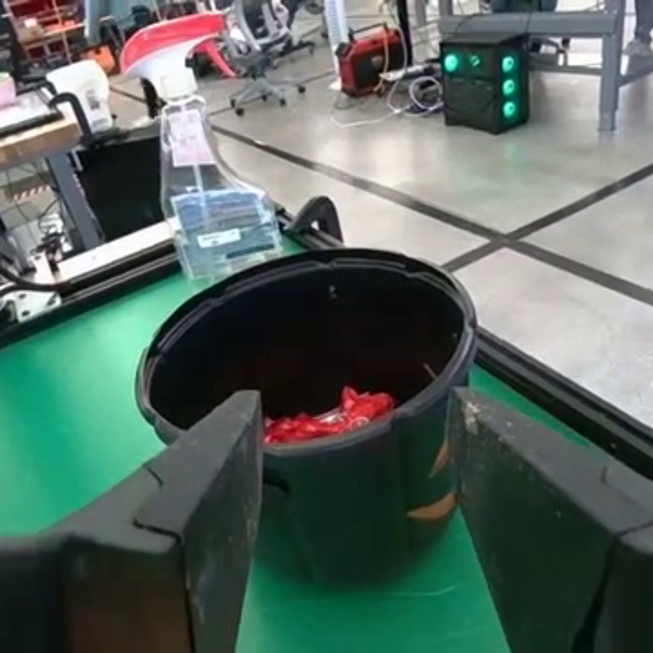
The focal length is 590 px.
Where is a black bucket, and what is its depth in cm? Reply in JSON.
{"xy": [332, 318], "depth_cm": 39.3}
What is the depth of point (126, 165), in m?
2.362
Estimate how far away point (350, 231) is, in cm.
264.6
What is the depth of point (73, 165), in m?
2.117
